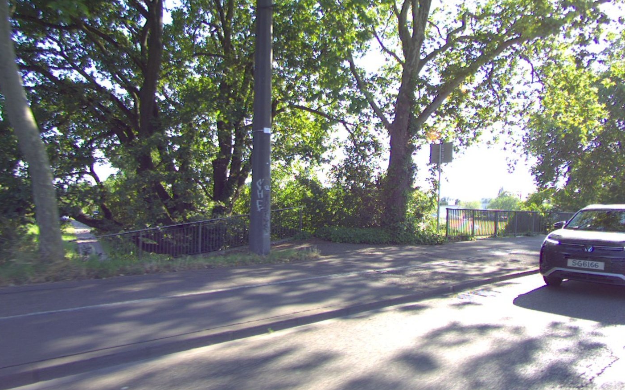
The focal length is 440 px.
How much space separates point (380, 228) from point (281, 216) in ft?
18.5

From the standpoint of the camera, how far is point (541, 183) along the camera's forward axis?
48.6 metres

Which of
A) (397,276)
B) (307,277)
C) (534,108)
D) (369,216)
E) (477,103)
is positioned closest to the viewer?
(307,277)

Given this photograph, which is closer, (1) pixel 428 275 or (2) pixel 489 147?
(1) pixel 428 275

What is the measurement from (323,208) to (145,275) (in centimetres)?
1120

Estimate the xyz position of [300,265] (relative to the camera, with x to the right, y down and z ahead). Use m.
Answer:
(-0.26, 1.41, 9.13)

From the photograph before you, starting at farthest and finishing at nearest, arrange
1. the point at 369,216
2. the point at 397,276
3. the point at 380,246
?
the point at 369,216
the point at 380,246
the point at 397,276

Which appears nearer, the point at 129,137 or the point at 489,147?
the point at 129,137

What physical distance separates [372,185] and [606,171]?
28.4 meters

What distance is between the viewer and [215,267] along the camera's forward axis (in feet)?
27.1

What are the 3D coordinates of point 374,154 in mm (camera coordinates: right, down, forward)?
(2832, -1813, 21043)

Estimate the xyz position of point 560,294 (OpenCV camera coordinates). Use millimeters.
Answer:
(4234, 1668, 8119)

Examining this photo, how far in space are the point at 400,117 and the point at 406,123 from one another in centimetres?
29

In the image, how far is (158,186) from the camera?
1865cm

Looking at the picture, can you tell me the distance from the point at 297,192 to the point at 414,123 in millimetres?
6330

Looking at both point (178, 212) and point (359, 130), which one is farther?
point (359, 130)

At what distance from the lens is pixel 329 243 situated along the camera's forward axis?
13.6m

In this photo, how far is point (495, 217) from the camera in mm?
20050

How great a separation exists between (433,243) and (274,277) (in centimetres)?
837

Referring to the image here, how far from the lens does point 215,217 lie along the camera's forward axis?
13.5 meters

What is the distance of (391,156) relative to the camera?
15507 millimetres

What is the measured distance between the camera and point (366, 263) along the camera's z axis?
988 cm

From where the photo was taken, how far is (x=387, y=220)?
617 inches
